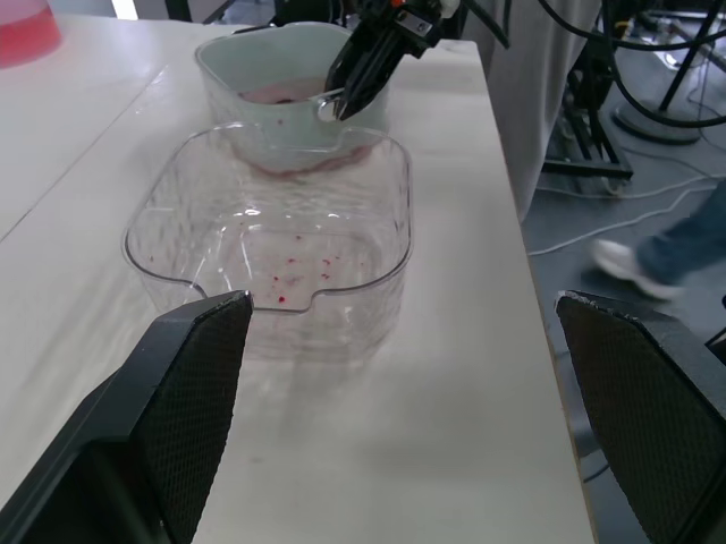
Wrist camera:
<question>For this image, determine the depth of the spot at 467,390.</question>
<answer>Approx. 0.249 m.</answer>
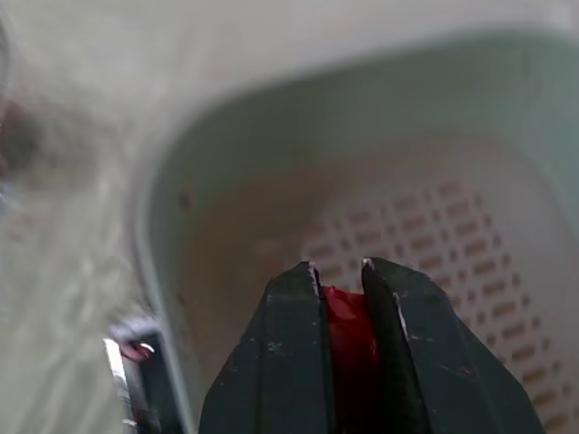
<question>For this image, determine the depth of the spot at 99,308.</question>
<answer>Approx. 0.176 m.</answer>
